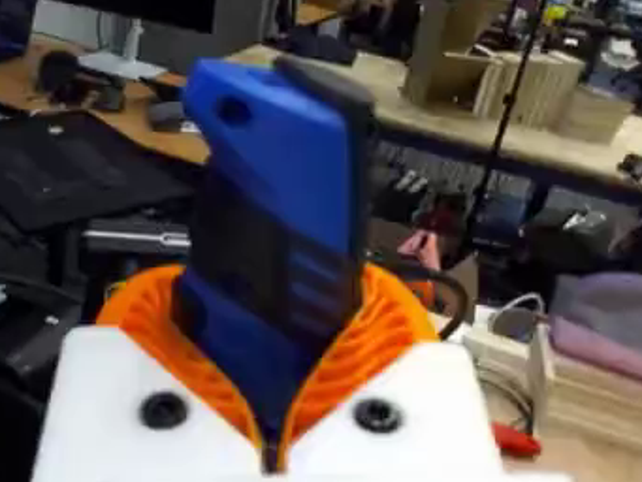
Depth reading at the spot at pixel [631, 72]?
around 401 centimeters
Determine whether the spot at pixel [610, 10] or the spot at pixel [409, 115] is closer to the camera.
the spot at pixel [409, 115]
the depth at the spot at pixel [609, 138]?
around 229 centimeters
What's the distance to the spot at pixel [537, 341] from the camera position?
around 81 centimeters
